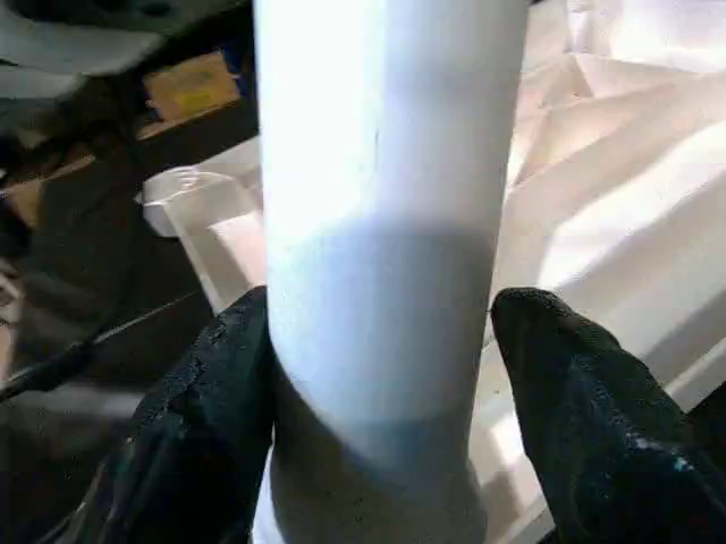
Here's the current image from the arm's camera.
Please identify which of the point at (79, 495) and the point at (430, 178) is nearest the camera.
Answer: the point at (430, 178)
Give the depth of the point at (363, 261) relative to the camera.
Answer: about 69mm
distance the point at (424, 134) and the point at (363, 261)
Answer: about 21mm
What is the depth value of the point at (369, 213)?
Answer: about 68mm
Are the camera and the point at (295, 127) separated by more than 30mm? (yes/no)
Answer: yes
From the viewpoint of this shot, is the point at (418, 240) under 200mm away? (yes/no)
Answer: yes
